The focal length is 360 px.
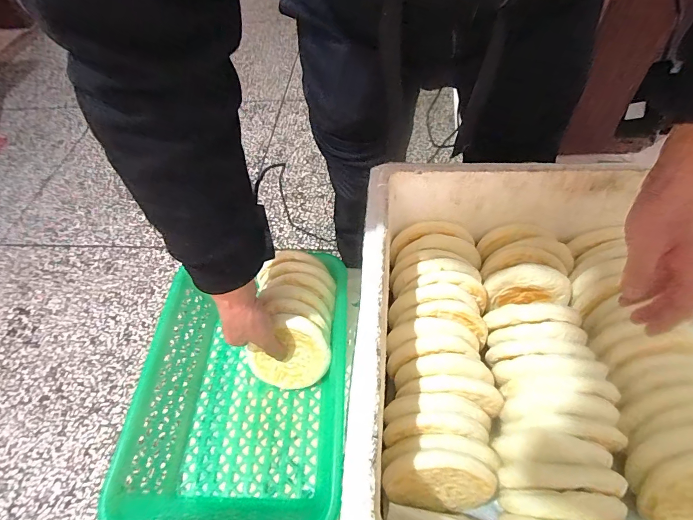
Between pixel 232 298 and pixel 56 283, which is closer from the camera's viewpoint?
pixel 232 298

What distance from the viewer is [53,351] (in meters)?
1.03

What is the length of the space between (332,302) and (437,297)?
0.16 m

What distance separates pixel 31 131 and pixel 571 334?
86.86 inches

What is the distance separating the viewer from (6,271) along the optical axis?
1199 millimetres

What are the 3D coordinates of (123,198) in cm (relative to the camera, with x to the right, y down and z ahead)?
(-82.3, -22.7, 134.2)

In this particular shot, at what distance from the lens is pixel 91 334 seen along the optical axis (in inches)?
41.52

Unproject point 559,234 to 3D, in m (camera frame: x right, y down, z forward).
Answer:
(0.301, -0.036, 0.513)

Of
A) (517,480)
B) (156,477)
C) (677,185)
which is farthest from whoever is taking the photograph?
(156,477)

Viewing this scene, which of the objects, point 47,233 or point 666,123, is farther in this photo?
point 47,233

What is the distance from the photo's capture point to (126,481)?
42.2cm

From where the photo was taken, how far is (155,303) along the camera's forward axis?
1.10 m

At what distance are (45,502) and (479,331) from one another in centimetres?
103.2

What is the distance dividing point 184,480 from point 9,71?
8.489 ft

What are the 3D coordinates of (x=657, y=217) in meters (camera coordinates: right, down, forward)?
(0.272, -0.037, 0.318)

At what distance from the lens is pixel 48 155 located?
155.1cm

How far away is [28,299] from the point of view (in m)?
1.13

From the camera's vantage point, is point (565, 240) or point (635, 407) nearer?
point (635, 407)

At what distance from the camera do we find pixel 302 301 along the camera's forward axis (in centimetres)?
51.5

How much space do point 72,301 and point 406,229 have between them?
1113 mm

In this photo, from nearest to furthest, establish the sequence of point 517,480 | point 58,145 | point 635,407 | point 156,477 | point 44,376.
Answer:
point 517,480, point 635,407, point 156,477, point 44,376, point 58,145

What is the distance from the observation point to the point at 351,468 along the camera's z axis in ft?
0.93

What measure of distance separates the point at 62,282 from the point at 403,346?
1.22 meters
